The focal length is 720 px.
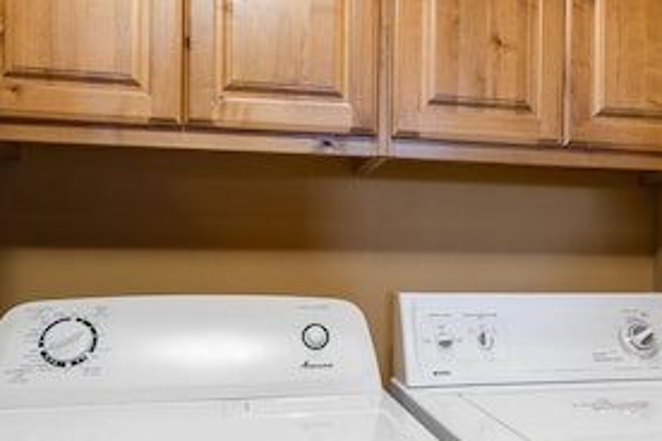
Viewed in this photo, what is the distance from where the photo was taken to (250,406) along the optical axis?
138cm

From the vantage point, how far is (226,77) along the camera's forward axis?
1444 millimetres

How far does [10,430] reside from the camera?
1.24m

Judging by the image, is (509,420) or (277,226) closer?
(509,420)

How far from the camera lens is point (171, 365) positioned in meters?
1.45

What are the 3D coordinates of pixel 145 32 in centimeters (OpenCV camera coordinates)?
(-34, -35, 143)

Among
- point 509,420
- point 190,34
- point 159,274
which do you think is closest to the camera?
point 509,420

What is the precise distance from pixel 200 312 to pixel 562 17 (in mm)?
980

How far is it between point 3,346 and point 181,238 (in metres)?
0.45

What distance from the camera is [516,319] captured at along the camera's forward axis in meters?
1.61

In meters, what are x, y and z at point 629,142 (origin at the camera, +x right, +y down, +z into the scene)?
(0.67, -0.17, 1.55)

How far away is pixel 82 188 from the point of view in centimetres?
172

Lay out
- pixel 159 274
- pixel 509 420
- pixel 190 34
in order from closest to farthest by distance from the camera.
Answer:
pixel 509 420 < pixel 190 34 < pixel 159 274

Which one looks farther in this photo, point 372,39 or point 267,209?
point 267,209

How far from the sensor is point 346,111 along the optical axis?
1465mm

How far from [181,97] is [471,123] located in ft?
1.89

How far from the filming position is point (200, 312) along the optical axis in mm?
1519

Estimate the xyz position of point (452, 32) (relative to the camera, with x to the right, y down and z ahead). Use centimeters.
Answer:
(25, -38, 149)

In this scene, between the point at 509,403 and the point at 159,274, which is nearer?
the point at 509,403

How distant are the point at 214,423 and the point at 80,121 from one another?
0.61 m

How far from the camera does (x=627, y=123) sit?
61.0 inches

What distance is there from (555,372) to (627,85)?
0.66 meters

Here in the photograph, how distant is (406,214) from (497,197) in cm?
25
